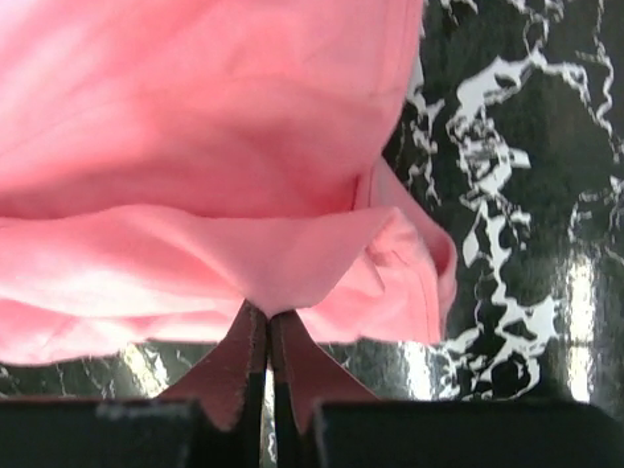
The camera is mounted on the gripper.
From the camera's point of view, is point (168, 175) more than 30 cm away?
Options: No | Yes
No

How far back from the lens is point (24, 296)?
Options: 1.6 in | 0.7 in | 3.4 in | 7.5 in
7.5 in

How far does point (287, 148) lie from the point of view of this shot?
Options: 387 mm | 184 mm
184 mm

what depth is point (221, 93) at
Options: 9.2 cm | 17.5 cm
17.5 cm

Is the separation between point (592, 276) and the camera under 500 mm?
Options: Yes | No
Yes

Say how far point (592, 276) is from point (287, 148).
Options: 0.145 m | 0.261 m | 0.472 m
0.145 m

